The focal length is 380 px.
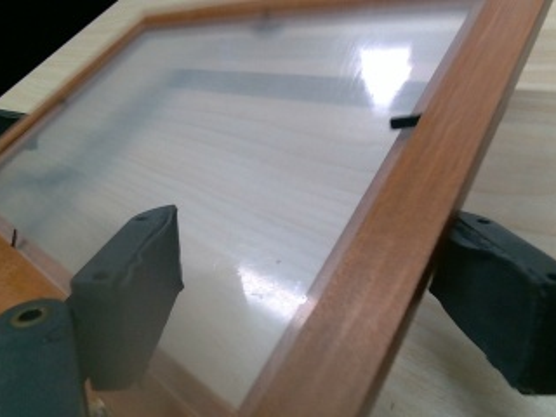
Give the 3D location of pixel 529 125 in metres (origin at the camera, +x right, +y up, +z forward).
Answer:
(0.102, 0.034, 0.154)

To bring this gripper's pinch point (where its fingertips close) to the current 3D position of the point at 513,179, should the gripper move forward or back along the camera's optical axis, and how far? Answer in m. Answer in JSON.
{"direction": "forward", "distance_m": 0.030}

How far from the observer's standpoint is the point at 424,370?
115 mm

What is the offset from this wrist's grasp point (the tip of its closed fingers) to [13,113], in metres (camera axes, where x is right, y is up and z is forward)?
(-0.187, 0.073, 0.138)

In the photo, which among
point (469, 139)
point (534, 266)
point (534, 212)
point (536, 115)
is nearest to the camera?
point (534, 266)

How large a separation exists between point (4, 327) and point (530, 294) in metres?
0.089

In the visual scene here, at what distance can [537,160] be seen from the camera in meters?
0.143

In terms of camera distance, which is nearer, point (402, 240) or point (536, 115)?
point (402, 240)

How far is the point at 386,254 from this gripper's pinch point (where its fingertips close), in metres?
0.036

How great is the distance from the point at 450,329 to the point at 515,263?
5.8 centimetres

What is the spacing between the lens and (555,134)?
0.147 m

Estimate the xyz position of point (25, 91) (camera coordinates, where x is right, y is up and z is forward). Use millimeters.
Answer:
(-295, 137, 433)

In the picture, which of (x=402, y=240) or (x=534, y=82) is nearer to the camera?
(x=402, y=240)

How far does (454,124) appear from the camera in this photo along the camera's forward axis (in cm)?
9.5

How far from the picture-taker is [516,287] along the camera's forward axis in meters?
0.069

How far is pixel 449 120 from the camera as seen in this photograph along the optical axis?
97 millimetres

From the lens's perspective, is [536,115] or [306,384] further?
[536,115]

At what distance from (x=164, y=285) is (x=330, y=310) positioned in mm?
38

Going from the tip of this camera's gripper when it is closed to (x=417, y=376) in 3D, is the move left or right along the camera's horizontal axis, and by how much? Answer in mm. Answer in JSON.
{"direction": "right", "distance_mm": 35}

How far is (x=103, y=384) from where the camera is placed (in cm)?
7.2

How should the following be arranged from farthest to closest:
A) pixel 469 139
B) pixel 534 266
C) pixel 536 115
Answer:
pixel 536 115
pixel 469 139
pixel 534 266

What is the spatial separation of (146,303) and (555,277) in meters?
0.077

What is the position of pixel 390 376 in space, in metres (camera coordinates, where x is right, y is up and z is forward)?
(0.035, -0.052, 0.117)

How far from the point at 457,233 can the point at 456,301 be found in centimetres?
1.6

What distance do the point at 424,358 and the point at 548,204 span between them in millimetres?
70

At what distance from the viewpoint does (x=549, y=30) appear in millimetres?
183

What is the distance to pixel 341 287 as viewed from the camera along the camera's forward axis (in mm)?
80
